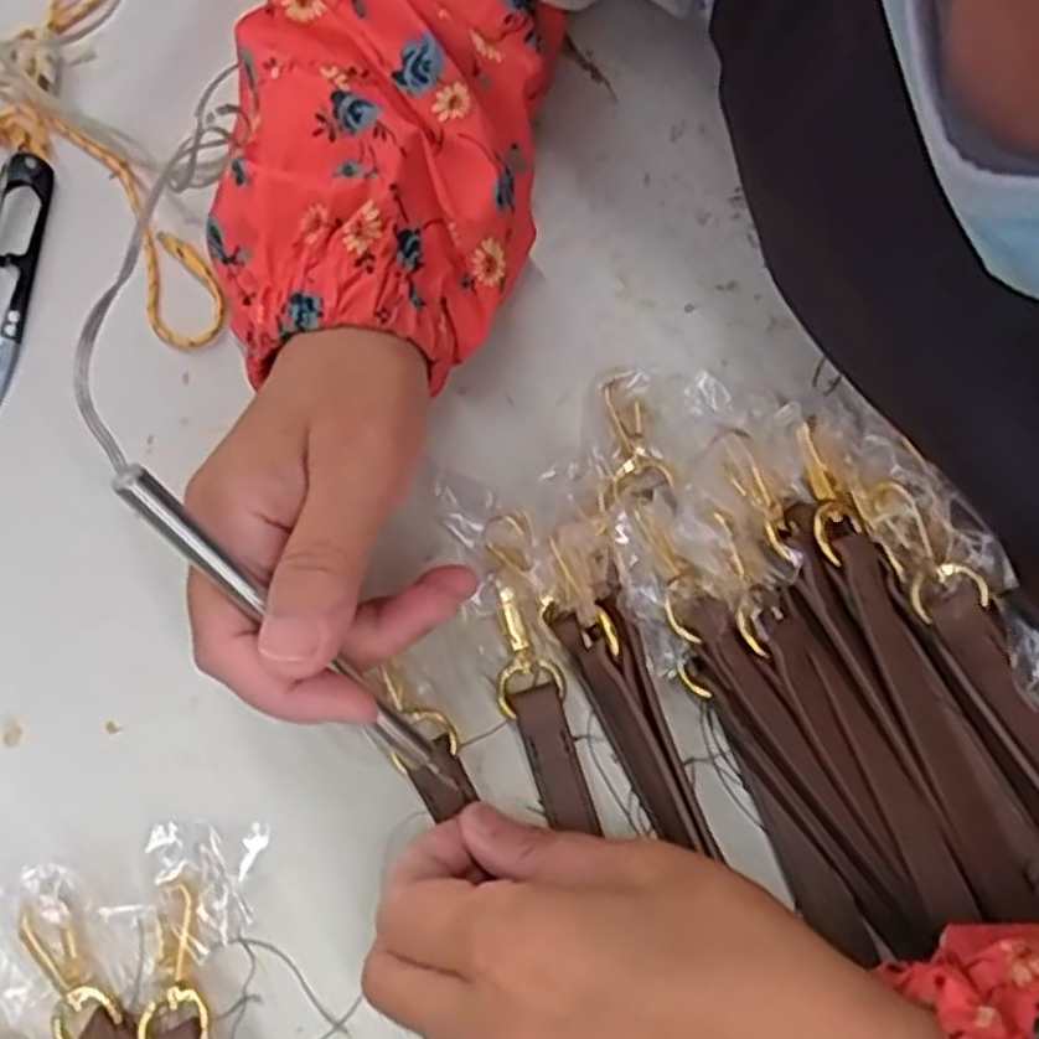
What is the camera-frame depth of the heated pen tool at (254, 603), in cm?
26.8
